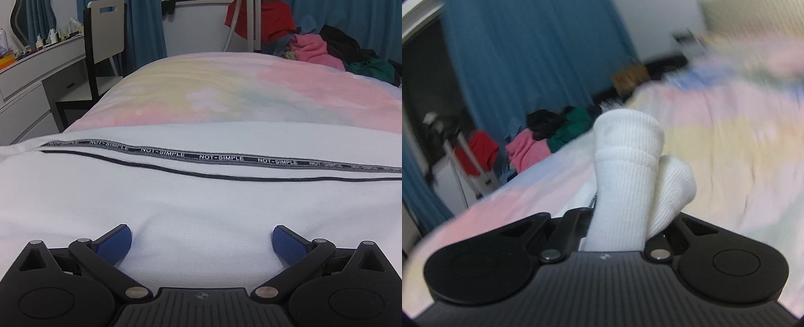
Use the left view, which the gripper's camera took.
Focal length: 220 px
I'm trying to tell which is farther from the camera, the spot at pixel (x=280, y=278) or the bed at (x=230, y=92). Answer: Looks like the bed at (x=230, y=92).
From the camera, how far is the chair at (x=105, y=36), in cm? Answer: Its depth is about 101cm.
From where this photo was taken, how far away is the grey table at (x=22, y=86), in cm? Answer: About 75cm.
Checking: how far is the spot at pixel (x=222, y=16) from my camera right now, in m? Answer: About 1.40m from the camera.
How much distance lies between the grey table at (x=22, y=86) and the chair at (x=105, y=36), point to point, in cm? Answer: Just about 52cm.
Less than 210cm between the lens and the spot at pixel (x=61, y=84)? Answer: Yes.
